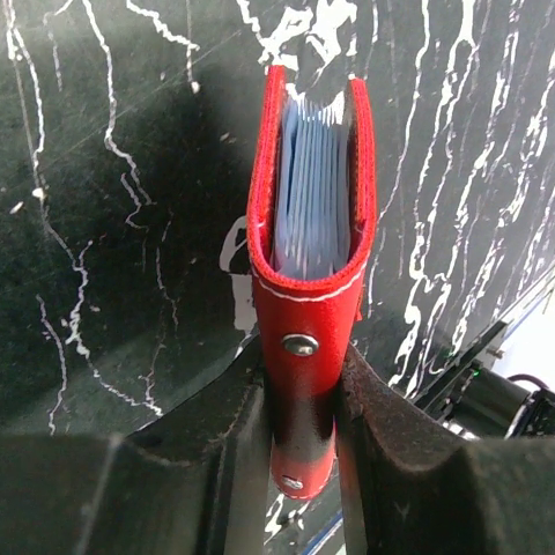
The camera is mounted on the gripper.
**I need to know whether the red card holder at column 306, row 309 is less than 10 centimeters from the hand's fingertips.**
yes

